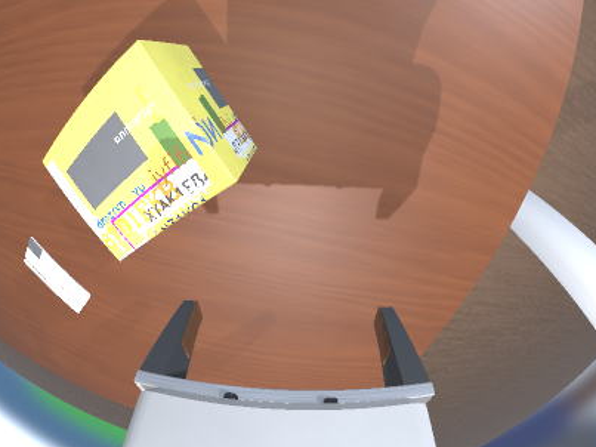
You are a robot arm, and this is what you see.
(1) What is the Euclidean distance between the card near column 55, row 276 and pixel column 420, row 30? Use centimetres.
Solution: 35.5 cm
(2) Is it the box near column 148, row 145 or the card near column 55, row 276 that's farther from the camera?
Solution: The card
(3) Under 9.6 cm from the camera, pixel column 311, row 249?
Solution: No
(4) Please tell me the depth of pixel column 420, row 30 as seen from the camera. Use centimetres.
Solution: 11.3 cm
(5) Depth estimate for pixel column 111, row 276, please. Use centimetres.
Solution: 20.3 cm
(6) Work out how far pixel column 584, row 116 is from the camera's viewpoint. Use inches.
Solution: 28.3 in
